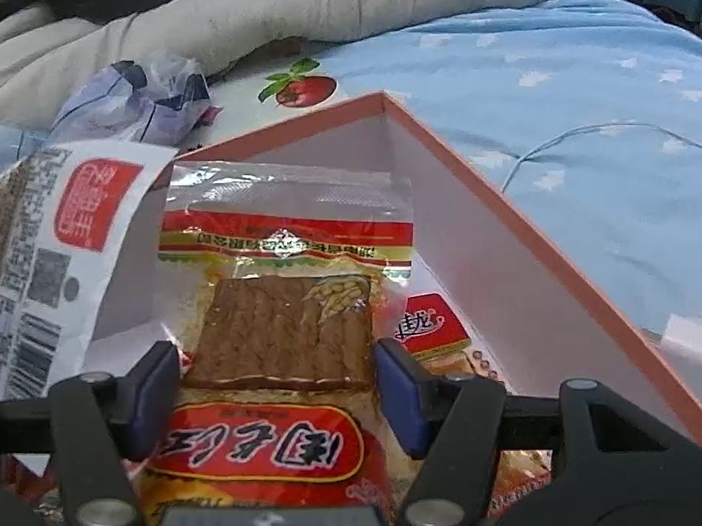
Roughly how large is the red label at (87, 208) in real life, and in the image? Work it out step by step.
Physical size ≈ 3.2 cm
Endpoints: (70, 244), (112, 159)
Size in the image = sqrt((112 - 70)^2 + (244 - 159)^2) = 95 px
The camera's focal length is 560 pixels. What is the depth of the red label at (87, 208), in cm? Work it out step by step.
Distance = focal length * physical size / size in the image = 560 * 3.2 / 95 = 18.9 cm
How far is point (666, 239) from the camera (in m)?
0.34
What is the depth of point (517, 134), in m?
0.47
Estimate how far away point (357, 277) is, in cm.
16.4
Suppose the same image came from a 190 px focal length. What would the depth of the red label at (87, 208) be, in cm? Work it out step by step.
Distance = focal length * physical size / size in the image = 190 * 3.2 / 95 = 6.4 cm
